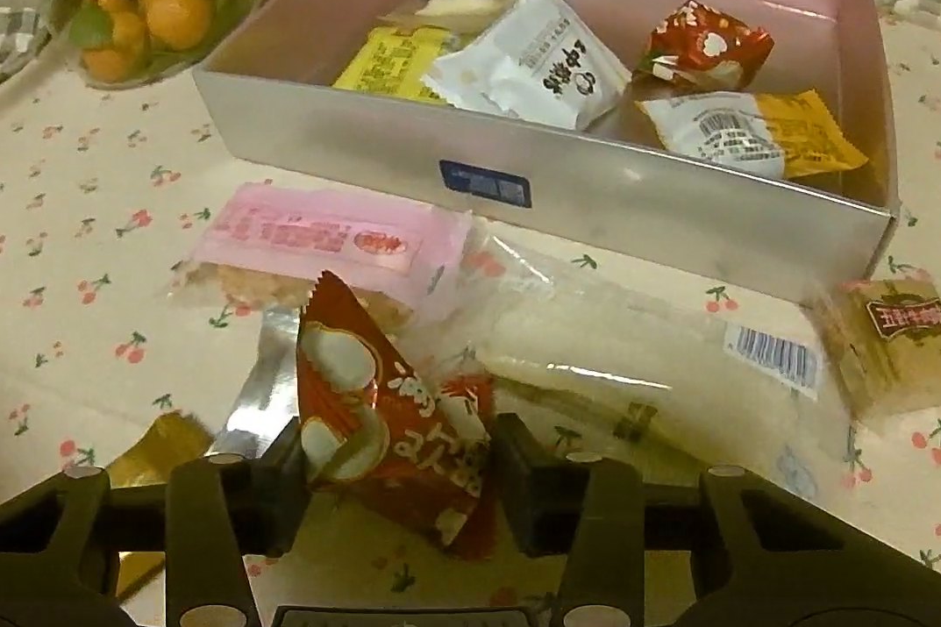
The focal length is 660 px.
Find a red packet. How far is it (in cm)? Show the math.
Position in the image: (374, 431)
Endpoints: (316, 484), (417, 376)
Size in the image = √((417 - 316)² + (484 - 376)²) = 148 px
Physical size ≈ 2.8 cm
Depth = focal length · physical size / size in the image = 660 · 2.8 / 148 = 12.5 cm
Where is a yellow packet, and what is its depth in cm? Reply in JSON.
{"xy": [768, 134], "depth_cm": 18.8}
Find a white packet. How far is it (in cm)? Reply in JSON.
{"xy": [539, 67], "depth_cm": 21.2}
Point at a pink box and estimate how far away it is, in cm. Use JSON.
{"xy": [608, 186], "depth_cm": 18.6}
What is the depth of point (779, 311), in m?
0.180
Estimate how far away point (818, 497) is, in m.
0.142
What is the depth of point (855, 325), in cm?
15.1
